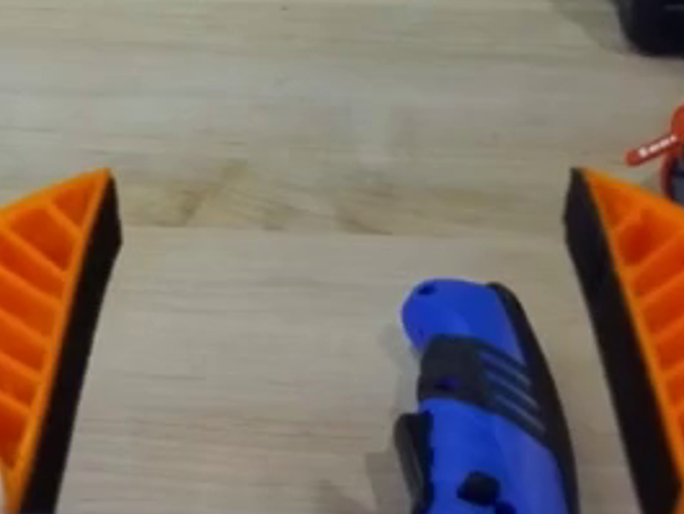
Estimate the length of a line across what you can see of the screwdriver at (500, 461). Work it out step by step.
True size ≈ 5.1 cm
Edges: (401, 468), (571, 457)
Apparent size = sqrt((571 - 401)^2 + (468 - 457)^2) = 170 px
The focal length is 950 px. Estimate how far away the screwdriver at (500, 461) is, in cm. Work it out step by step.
Depth = focal length * true size / apparent size = 950 * 5.1 / 170 = 28.5 cm
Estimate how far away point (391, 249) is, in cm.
39.3
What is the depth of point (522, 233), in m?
0.399
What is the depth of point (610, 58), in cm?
49.7
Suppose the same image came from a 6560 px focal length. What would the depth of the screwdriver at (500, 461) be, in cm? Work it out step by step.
Depth = focal length * true size / apparent size = 6560 * 5.1 / 170 = 196.8 cm
